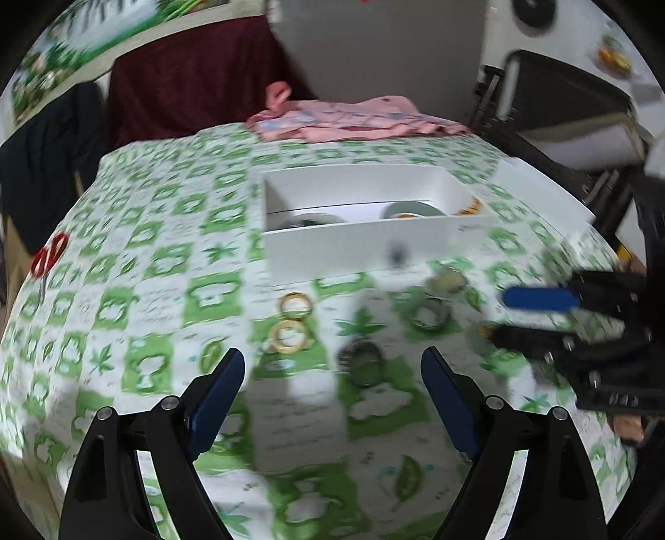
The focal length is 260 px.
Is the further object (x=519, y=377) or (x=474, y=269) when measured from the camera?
(x=474, y=269)

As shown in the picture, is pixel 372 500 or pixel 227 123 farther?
pixel 227 123

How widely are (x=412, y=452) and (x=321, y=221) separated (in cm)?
18.9

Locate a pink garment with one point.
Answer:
(345, 121)

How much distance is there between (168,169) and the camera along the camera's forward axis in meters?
0.32

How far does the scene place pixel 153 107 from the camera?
1.238ft

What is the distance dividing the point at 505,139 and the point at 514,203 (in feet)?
1.57

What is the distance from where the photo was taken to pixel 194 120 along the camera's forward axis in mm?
440

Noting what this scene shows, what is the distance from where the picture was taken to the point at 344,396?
0.411ft

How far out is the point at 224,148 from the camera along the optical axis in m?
0.37

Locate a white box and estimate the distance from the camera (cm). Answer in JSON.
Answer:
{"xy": [366, 233], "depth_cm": 16.0}

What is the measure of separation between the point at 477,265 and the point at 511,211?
0.16 metres

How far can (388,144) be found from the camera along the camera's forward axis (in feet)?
1.28

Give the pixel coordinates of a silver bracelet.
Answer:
[432,314]

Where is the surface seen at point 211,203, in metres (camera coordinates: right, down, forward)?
(-0.133, -0.087, 0.246)

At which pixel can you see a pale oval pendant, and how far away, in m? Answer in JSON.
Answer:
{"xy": [447, 283], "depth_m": 0.182}

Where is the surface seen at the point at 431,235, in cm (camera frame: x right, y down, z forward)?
(7.1, -3.5, 17.5)

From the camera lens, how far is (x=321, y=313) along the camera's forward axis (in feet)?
0.53

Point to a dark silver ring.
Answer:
[362,362]

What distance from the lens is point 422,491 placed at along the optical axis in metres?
0.09

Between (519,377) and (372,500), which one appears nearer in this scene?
(372,500)

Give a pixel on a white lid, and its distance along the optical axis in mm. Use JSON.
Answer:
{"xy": [540, 195], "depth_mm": 266}

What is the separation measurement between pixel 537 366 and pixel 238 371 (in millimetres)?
190
